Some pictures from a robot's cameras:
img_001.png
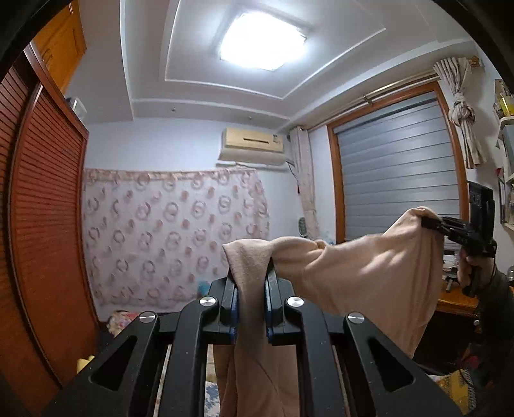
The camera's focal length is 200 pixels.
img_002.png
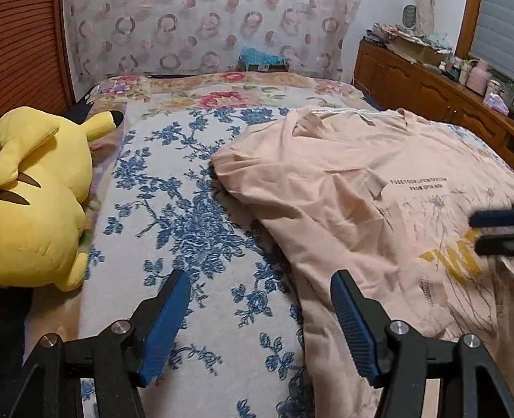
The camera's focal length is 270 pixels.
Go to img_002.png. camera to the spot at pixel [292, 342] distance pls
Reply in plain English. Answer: The z-distance from the camera to the spot at pixel [292, 342] is 0.14 m.
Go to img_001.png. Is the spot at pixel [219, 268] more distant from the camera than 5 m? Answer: No.
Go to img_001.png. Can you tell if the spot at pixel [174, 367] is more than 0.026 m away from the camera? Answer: Yes.
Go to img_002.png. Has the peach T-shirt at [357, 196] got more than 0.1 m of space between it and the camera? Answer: Yes.
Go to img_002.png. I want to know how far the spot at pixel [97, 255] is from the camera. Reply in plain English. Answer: Judging by eye, the spot at pixel [97, 255] is 0.17 m from the camera.
